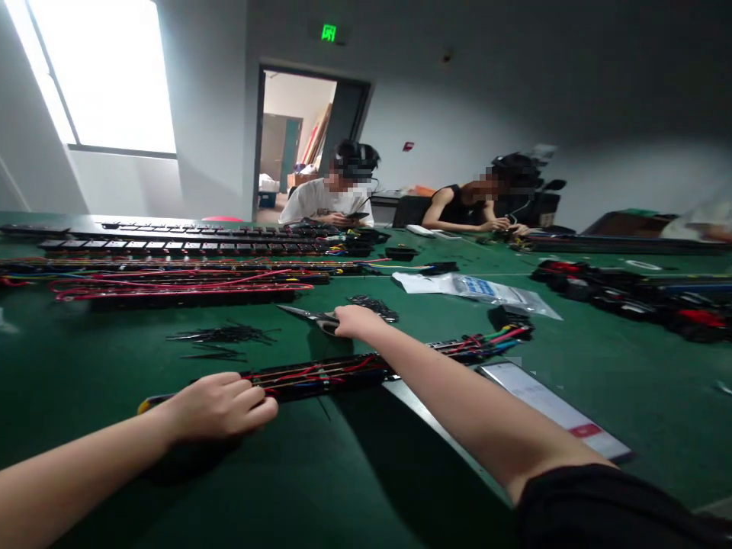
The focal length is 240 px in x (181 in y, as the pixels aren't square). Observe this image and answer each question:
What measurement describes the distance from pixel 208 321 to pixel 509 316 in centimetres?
65.1

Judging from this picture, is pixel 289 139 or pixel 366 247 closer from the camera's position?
pixel 366 247

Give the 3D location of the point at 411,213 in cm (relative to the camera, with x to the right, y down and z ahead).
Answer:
(31.6, -62.1, 208.9)

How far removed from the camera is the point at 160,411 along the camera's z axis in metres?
0.189

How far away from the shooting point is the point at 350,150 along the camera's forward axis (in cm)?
111.7

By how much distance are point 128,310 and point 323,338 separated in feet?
1.294

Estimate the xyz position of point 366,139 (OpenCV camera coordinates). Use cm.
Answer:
(-1.9, -216.4, 307.7)

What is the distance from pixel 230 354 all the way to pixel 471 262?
0.996 metres

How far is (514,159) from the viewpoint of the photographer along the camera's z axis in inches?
58.73

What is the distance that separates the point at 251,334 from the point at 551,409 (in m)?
0.462

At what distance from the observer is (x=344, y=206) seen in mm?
1440

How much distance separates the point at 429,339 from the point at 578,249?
5.521 ft

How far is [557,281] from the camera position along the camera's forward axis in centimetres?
105.8

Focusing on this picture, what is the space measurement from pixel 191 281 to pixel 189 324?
5.69 inches

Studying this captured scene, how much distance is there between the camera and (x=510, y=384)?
1.564 feet

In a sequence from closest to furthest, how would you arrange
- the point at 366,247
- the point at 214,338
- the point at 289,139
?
the point at 214,338
the point at 366,247
the point at 289,139

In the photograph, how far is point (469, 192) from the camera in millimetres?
1799

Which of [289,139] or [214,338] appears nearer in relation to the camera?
[214,338]

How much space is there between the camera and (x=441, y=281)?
84.5 centimetres

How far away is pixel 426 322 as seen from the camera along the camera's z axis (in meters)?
0.630

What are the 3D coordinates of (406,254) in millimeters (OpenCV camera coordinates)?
(138, -102, 1020)

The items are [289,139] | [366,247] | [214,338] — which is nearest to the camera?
[214,338]
